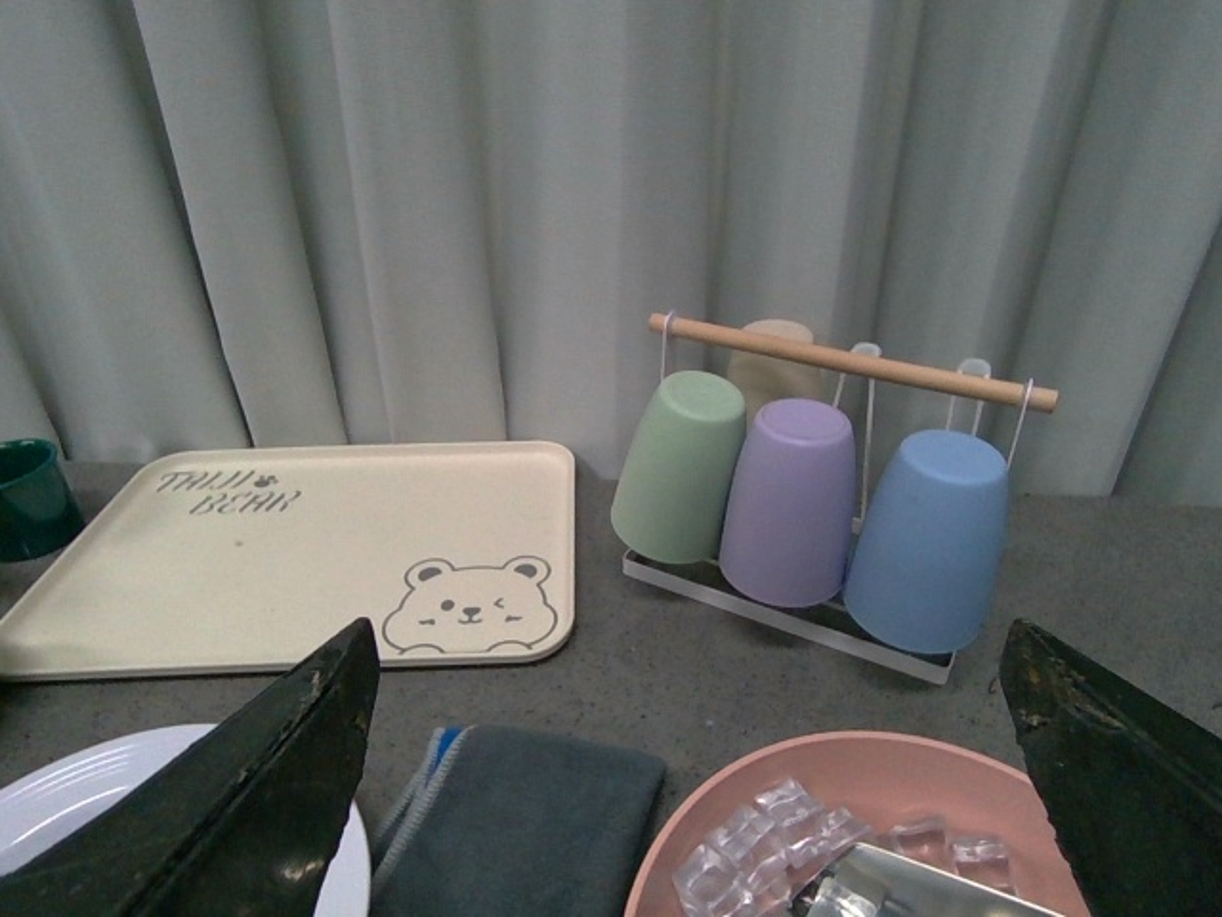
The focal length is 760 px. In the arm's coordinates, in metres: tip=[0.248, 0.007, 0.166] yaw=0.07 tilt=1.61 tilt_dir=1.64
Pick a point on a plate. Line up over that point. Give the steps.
Plate: at (77, 784)
Where the gripper would land: below the picture
Offset right in the picture ≈ -0.284 m
Offset up in the picture ≈ 0.180 m
Picture right, in the arm's axes = (cos(yaw), sin(yaw)) = (cos(0.07), sin(0.07)) = (0.998, 0.070)
Picture up, in the arm's axes = (-sin(yaw), cos(yaw)) = (-0.070, 0.998)
Move = offset right × picture right + offset up × picture up = -0.284 × (0.998, 0.070) + 0.180 × (-0.070, 0.998) = (-0.296, 0.160) m
Goal = tip + move = (0.248, 0.007) + (-0.296, 0.160) = (-0.048, 0.167) m
Length of the move = √((-0.296)² + 0.160²) = 0.336 m
Lined up to begin with (within 0.02 m)? 0.336 ≥ 0.02, so no
